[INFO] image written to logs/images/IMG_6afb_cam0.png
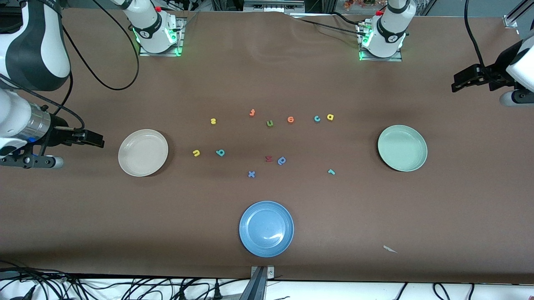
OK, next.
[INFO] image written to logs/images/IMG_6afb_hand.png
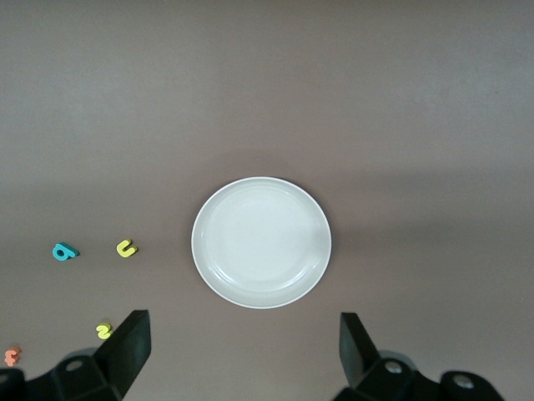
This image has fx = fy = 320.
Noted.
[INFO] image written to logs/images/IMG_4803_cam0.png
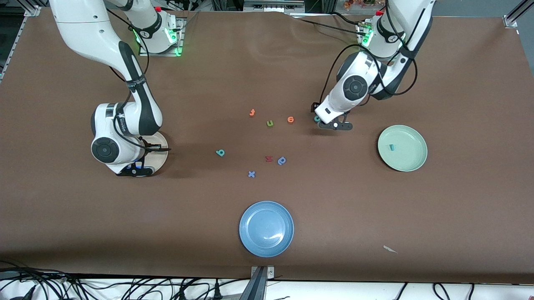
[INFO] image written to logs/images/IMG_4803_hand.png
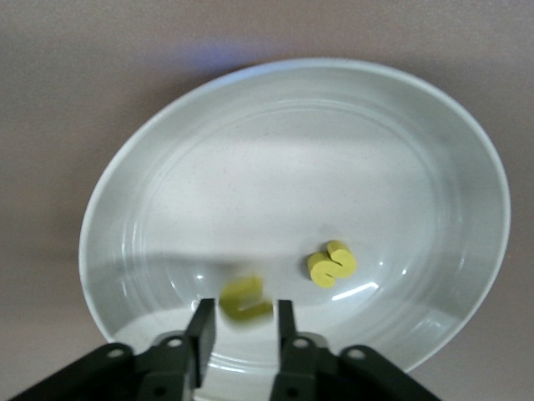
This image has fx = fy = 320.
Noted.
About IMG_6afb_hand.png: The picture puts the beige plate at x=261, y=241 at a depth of 0.479 metres.
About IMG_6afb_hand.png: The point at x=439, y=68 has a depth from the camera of 0.423 metres.
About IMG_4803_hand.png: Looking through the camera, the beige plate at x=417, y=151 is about 0.148 metres away.
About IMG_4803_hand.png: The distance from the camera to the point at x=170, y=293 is 0.171 metres.
